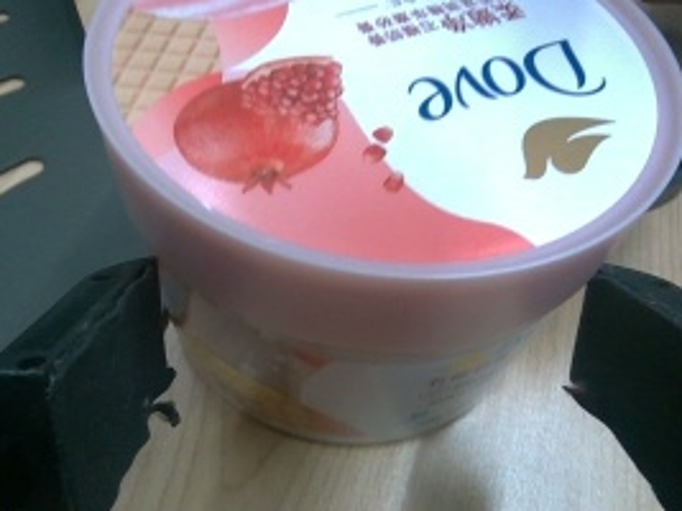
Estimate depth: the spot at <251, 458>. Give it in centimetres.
Around 12.1 centimetres
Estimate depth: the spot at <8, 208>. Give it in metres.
Around 0.154 metres
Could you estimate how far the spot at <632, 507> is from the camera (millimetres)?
Around 121 millimetres
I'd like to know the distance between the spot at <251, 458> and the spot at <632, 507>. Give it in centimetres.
Around 8.4 centimetres
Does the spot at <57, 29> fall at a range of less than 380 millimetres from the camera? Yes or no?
Yes
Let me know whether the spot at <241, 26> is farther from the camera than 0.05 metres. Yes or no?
Yes
